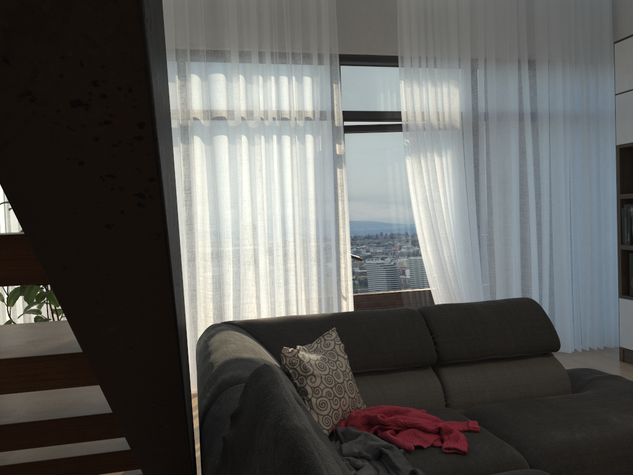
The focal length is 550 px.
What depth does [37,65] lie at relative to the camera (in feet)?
0.92

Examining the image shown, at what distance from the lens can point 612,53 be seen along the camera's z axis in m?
4.61

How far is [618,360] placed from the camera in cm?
434

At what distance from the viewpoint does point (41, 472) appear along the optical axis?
1243 mm

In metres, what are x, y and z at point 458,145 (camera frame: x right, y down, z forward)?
(1.11, -0.72, 4.27)

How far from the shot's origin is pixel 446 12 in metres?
4.26

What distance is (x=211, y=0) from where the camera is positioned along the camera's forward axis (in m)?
4.00

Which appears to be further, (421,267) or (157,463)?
(421,267)

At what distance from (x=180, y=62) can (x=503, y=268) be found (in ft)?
9.71

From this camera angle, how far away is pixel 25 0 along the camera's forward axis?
25 cm

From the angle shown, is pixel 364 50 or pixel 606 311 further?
pixel 606 311

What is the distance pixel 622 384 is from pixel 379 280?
2316 mm

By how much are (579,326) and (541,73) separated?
2114 mm

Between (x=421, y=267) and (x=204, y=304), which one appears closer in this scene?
(x=204, y=304)

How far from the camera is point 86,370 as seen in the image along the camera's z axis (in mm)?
784

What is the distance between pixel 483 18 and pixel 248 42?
1.86 metres

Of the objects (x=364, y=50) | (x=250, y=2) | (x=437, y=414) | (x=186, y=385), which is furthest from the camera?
(x=364, y=50)

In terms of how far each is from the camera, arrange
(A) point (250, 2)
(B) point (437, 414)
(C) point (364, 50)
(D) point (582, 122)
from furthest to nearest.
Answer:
(D) point (582, 122), (C) point (364, 50), (A) point (250, 2), (B) point (437, 414)

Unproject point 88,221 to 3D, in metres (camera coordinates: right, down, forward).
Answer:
(-0.16, -0.01, 0.39)

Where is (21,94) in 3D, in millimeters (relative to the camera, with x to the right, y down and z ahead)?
(-158, -76, 293)

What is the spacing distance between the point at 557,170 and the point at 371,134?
1557 mm

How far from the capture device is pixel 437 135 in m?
4.22

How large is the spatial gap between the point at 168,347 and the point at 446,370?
213cm
